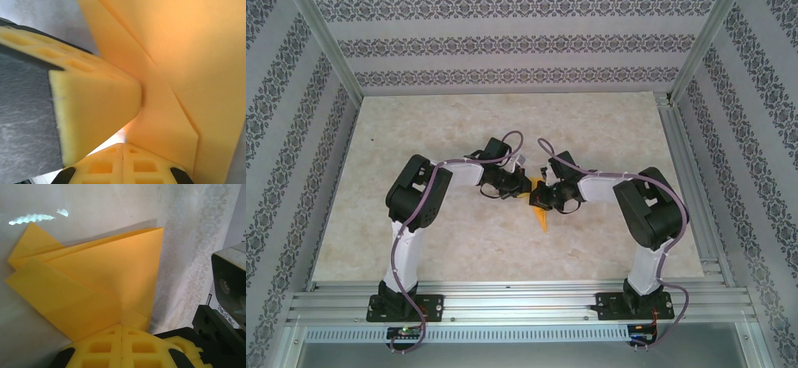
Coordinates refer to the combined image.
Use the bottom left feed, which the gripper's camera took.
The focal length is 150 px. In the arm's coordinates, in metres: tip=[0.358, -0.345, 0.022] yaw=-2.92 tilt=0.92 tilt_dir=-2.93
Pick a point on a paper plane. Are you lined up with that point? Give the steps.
Paper plane: at (115, 268)
Where the gripper would land if lowered straight down: (116, 329)
Offset right in the image ≈ -0.003 m
Offset up in the image ≈ 0.044 m
Image right, in the arm's axes = (cos(yaw), sin(yaw)) = (cos(-2.92), sin(-2.92)) = (-0.976, -0.220)
Image up, in the arm's axes = (-sin(yaw), cos(yaw)) = (0.220, -0.976)
Move = offset right * image right + offset up * image up = -0.003 * (-0.976, -0.220) + 0.044 * (0.220, -0.976) = (0.013, -0.042) m
Goal = tip + move = (0.358, -0.345) + (0.013, -0.042) = (0.371, -0.387) m
Distance to move = sqrt(0.013^2 + (-0.042)^2) = 0.044 m
Lined up (within 0.02 m)? 0.044 >= 0.02, so no
